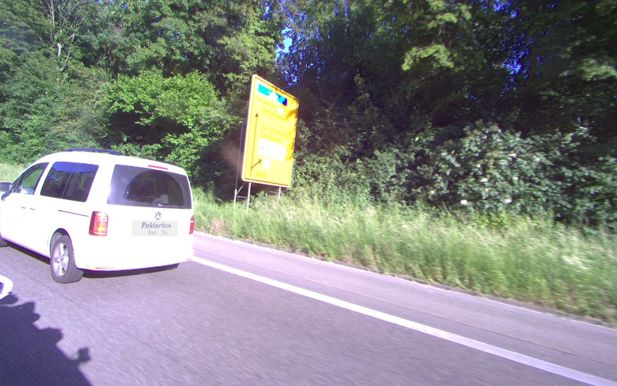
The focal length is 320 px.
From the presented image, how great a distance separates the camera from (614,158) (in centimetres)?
1000

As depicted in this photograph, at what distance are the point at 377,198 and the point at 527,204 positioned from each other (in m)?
5.10

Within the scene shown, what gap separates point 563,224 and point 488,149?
3.19m

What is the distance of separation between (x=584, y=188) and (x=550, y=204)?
0.96 m

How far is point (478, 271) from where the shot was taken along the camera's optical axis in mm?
7035

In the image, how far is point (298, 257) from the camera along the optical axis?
8.87m

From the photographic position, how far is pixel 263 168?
43.4 feet

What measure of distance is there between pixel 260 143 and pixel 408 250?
295 inches

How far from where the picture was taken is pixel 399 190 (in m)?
12.5

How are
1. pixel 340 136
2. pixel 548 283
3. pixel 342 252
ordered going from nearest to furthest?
pixel 548 283 → pixel 342 252 → pixel 340 136

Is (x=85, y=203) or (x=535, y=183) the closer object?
(x=85, y=203)

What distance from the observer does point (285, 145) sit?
1437cm

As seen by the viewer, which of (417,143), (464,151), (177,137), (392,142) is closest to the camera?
(464,151)

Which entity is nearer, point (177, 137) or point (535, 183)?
point (535, 183)

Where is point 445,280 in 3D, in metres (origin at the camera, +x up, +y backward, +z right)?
(-1.71, -7.19, 3.09)

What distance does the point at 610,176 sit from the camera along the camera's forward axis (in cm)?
882

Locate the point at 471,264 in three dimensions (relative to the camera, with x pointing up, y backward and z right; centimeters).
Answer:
(-134, -705, 360)

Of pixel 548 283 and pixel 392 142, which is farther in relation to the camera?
pixel 392 142

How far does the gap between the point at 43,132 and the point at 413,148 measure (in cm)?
2975

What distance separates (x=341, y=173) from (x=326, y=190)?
1.22m

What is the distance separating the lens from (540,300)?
623cm

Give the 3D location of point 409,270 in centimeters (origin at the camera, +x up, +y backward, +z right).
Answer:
(-157, -758, 237)

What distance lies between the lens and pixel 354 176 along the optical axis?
1266cm
